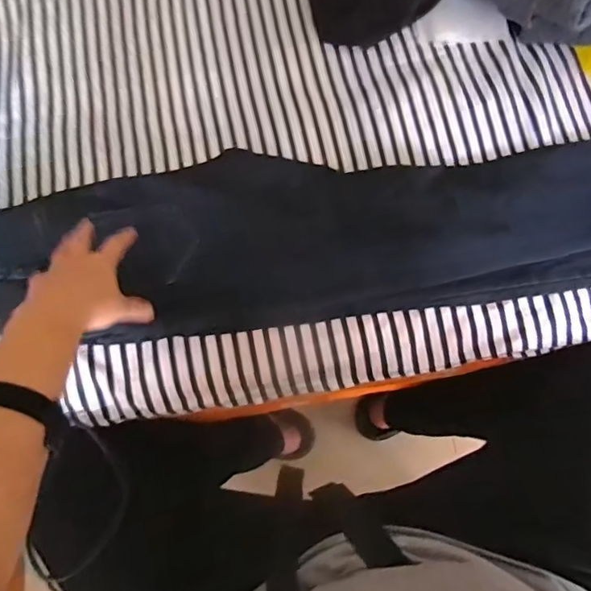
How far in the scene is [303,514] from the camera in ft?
1.848

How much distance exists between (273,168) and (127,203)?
19.8 centimetres

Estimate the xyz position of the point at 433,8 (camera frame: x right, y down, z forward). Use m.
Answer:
(0.203, -0.423, 0.674)

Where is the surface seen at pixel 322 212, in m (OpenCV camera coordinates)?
(0.035, -0.113, 0.634)

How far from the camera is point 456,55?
0.667 meters

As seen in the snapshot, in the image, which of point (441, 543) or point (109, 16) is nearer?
point (441, 543)

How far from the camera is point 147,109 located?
0.683 m

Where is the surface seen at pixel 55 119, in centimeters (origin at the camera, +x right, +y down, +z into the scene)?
(-35.2, -26.1, 69.0)

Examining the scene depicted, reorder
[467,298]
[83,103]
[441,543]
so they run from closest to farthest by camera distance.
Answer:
[441,543] < [467,298] < [83,103]

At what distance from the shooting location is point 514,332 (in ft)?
1.997

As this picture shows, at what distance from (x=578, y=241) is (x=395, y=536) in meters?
0.406

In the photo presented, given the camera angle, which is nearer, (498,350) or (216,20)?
(498,350)

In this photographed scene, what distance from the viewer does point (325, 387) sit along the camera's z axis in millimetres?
625

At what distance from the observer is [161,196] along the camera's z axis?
639 millimetres

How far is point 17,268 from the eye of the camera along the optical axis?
609 millimetres

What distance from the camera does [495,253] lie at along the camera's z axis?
2.005 feet

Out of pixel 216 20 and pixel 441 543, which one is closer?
pixel 441 543

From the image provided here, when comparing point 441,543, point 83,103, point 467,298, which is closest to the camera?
point 441,543

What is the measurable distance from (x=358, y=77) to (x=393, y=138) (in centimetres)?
10.7

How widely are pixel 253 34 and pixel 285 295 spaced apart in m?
0.400

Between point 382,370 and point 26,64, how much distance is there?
683mm

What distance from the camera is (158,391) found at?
608mm

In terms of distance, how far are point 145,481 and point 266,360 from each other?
0.716 ft
